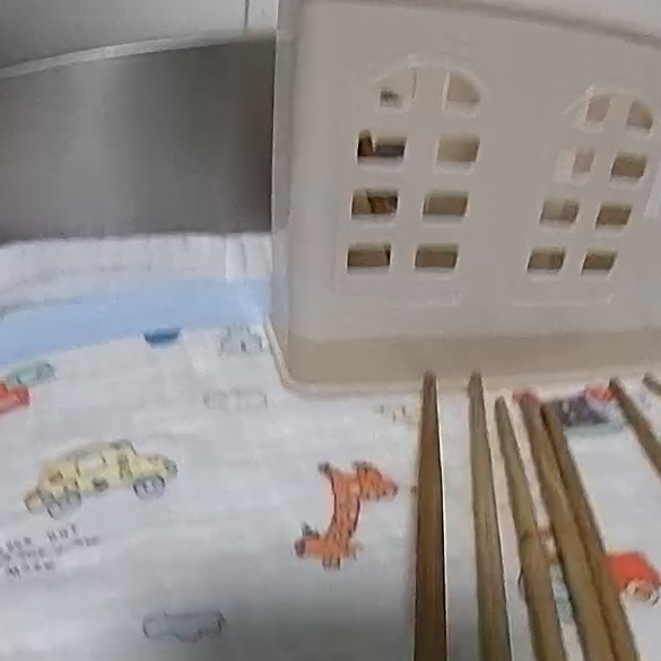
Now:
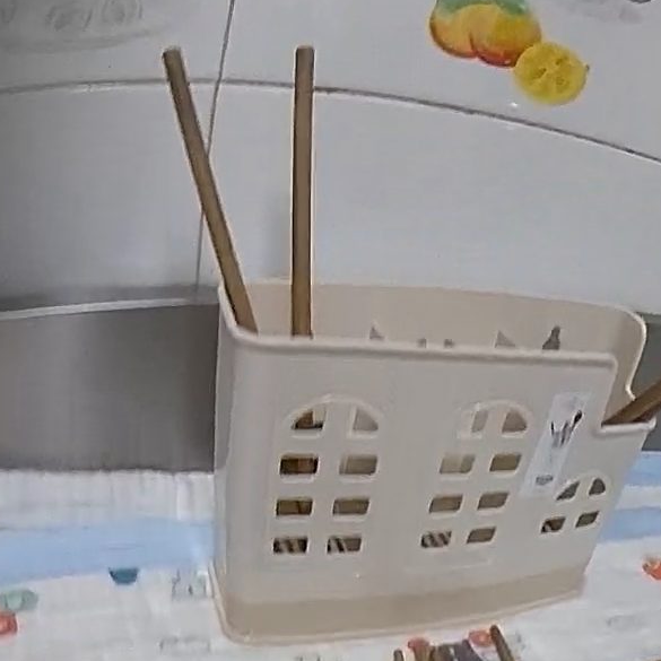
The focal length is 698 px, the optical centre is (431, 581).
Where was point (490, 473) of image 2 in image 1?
[611, 180]
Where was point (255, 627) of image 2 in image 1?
[324, 374]
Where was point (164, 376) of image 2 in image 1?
[209, 122]
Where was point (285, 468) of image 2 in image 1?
[364, 151]
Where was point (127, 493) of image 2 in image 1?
[166, 256]
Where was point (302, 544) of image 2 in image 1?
[384, 255]
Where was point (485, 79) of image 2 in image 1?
out of view
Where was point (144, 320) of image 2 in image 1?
[184, 60]
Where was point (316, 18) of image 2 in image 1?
out of view
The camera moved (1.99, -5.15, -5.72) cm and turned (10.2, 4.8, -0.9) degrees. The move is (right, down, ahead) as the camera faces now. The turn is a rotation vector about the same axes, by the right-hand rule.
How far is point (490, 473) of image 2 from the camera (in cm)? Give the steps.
Same point in image 1: (611, 180)
Lens distortion: too large to triangulate
Estimated depth ≈ 28.1 cm
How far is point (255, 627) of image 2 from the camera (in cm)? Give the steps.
Same point in image 1: (324, 374)
Lens distortion: too large to triangulate
Estimated depth ≈ 30.0 cm
